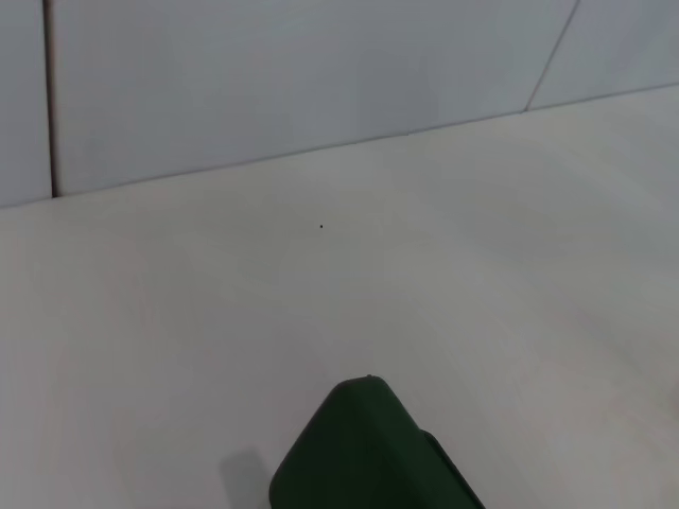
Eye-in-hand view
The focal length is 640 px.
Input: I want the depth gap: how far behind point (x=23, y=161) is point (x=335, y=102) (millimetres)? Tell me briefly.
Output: 88mm more distance.
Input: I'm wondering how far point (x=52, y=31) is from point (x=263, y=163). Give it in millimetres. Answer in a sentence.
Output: That's roughly 190mm.
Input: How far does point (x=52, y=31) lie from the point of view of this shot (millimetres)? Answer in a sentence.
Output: The depth is 358mm.
